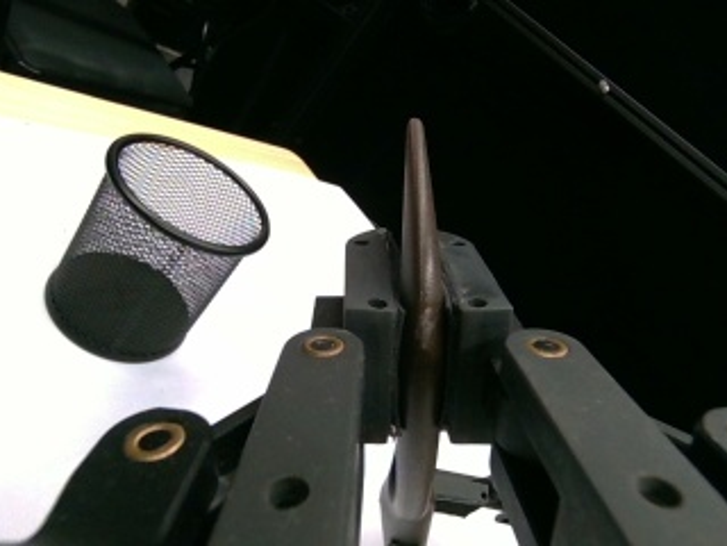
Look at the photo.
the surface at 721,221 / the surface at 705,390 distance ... 35.4 cm
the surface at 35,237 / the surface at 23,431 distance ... 12.8 cm
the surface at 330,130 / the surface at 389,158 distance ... 22.7 cm
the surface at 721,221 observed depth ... 99.1 cm
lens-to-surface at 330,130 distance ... 151.7 cm
